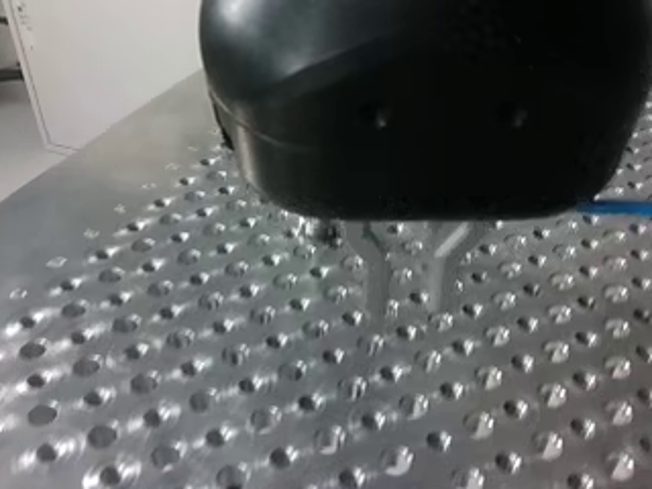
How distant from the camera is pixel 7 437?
0.583 ft

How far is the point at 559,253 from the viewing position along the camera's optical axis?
0.26 m

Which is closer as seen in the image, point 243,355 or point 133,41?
point 243,355

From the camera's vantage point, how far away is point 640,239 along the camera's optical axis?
0.867ft

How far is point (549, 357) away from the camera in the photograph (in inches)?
8.13

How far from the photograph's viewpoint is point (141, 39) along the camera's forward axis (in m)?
1.46

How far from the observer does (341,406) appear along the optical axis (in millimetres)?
189

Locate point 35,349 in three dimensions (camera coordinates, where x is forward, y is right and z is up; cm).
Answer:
(20.5, -9.3, -3.4)

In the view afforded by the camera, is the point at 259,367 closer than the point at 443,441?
No

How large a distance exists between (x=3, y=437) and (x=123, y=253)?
8.6cm

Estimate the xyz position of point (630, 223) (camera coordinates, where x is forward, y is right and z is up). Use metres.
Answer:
(0.275, 0.138, 0.010)

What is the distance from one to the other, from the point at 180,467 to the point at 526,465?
0.10 metres

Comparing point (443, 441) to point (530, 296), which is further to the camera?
point (530, 296)

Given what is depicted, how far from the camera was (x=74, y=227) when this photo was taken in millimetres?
261

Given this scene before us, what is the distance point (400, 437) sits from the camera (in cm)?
17.9

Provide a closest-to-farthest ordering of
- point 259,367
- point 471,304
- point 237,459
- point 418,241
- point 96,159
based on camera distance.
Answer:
point 237,459
point 259,367
point 471,304
point 418,241
point 96,159

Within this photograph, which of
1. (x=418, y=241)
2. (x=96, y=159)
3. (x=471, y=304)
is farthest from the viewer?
(x=96, y=159)

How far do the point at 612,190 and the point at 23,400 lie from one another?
0.866 ft

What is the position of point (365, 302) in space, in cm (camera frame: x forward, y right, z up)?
(22.5, 1.5, -2.1)

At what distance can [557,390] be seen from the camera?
0.641ft

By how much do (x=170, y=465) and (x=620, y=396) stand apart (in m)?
0.14

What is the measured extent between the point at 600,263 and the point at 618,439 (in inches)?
3.54

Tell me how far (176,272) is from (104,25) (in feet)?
4.62
